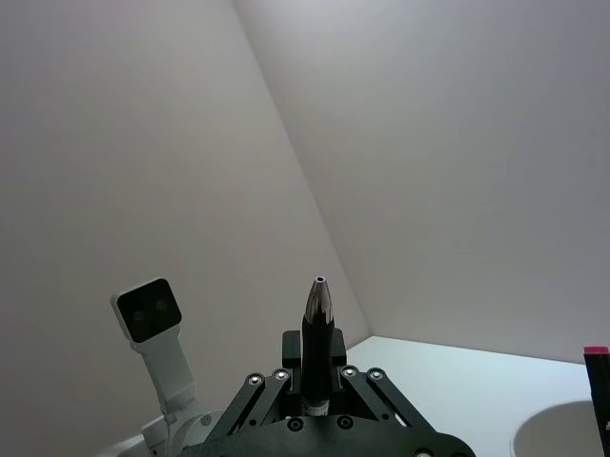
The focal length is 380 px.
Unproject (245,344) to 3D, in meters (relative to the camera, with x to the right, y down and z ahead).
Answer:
(-0.124, 0.250, 0.812)

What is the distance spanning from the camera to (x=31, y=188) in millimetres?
669

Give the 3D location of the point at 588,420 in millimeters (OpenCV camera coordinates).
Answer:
(190, 127, 248)

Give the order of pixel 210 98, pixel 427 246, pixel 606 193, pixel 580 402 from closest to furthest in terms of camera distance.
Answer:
pixel 580 402, pixel 606 193, pixel 427 246, pixel 210 98

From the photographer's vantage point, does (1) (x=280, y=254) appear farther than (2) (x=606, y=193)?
Yes

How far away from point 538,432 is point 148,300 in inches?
11.62

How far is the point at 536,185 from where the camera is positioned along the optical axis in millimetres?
446

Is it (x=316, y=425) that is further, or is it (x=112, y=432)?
(x=112, y=432)

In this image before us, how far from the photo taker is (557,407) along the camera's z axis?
0.845ft

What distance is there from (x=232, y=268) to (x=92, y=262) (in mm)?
270

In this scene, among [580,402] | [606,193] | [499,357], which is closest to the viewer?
[580,402]

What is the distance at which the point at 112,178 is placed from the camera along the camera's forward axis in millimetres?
733

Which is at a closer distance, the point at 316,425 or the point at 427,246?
the point at 316,425

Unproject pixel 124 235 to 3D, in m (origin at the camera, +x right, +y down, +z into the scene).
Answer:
(-0.347, 0.013, 0.729)

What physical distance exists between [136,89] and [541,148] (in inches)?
29.11

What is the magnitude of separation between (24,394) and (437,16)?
2.795 ft

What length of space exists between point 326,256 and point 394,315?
0.214 metres

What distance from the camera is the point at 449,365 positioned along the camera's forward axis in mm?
607

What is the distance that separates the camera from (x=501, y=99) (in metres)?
0.445

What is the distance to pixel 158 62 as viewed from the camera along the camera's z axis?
0.805 metres

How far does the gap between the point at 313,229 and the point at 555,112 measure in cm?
58.9

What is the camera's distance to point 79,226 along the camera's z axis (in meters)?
0.694

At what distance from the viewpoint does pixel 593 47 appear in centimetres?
35.3
